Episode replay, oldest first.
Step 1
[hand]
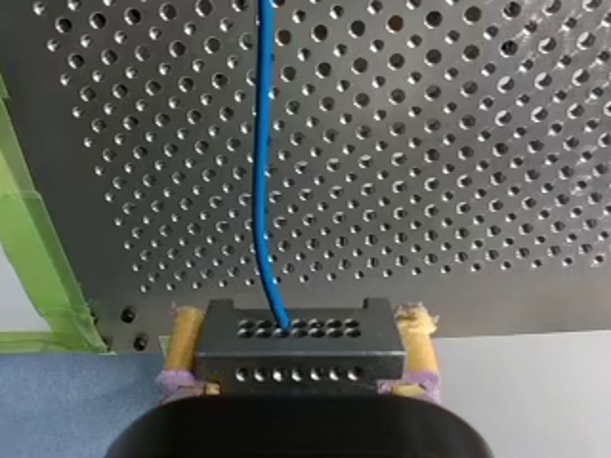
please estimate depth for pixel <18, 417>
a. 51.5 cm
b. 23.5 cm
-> a
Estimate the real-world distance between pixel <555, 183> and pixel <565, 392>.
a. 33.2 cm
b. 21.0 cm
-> b
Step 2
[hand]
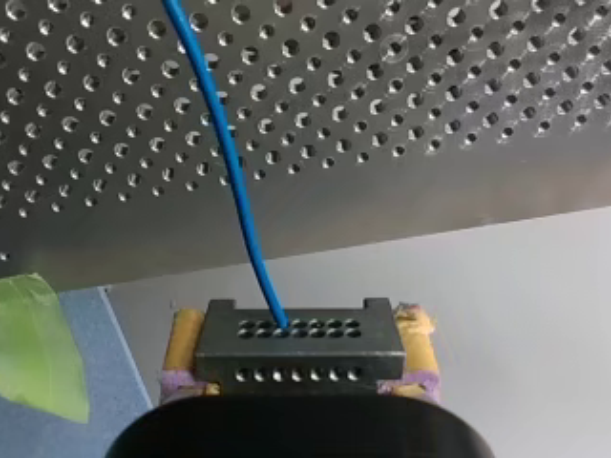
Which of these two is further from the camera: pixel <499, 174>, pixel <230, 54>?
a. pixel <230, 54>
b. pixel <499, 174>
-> b
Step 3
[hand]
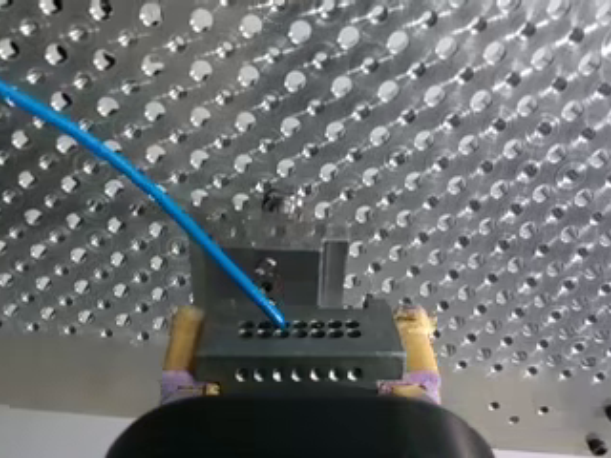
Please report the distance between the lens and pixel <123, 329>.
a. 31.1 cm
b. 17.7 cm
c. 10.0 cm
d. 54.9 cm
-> a
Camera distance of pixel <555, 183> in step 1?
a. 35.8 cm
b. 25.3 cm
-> a
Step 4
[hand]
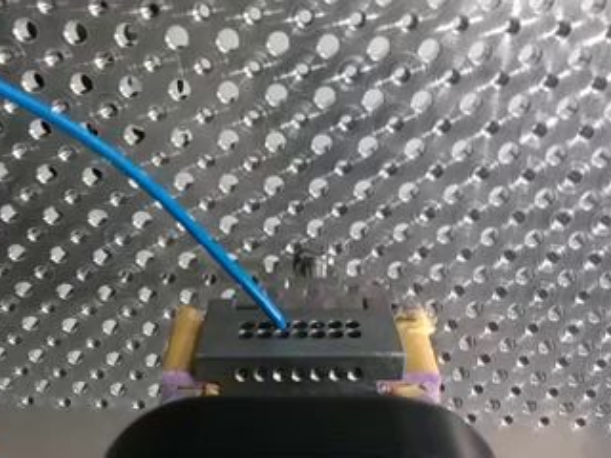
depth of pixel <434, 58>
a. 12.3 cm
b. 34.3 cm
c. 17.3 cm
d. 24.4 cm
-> d
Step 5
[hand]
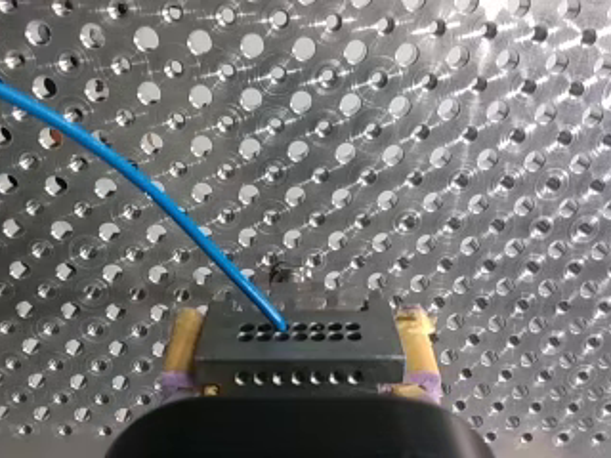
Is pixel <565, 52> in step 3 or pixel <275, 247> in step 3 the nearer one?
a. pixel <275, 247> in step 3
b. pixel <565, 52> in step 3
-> a
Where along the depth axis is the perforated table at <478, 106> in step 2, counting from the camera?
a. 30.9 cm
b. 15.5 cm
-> a
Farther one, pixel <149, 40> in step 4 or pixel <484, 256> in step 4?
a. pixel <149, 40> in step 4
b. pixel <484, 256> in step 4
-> b
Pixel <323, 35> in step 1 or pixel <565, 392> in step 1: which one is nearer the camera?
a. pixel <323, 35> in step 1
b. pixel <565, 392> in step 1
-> a
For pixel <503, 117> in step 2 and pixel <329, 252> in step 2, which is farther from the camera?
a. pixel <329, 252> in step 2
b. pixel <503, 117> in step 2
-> a
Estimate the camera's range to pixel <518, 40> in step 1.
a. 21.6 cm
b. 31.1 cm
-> b
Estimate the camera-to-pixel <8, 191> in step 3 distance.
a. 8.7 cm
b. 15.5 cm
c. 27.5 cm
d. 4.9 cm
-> c
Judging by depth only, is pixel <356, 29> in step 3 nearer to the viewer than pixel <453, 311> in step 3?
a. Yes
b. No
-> a
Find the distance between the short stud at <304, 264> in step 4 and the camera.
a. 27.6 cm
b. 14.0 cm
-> a
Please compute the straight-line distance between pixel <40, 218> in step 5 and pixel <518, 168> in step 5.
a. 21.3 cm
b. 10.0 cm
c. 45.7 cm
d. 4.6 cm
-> a
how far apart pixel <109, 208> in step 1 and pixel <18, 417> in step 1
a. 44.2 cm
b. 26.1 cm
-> b
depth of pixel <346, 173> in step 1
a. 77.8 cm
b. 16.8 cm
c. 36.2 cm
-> c
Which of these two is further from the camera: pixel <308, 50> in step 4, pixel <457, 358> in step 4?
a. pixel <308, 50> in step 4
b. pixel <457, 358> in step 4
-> b
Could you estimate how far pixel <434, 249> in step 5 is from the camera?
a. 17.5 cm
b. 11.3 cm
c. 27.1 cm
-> c
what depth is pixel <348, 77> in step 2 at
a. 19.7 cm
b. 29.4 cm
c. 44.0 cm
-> b
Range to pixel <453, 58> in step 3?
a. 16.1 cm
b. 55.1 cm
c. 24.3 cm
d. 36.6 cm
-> c
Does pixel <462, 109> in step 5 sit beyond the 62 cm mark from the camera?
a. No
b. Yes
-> a
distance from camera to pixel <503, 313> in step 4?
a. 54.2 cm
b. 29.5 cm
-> b
